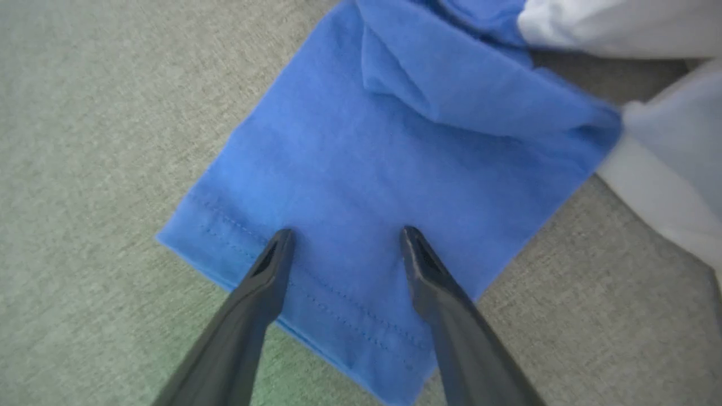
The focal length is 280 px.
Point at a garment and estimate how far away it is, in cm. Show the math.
Position in the image: (409, 128)
Edge pixels: (272, 84), (504, 266)
Span in the image = sqrt((504 - 272)^2 + (266 - 84)^2) = 295 px
Physical span ≈ 11.0 cm
Distance = focal length * physical span / span in the image = 280 * 11.0 / 295 = 10.4 cm
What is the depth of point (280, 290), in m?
0.083
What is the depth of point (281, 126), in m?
0.105
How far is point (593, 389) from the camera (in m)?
0.094
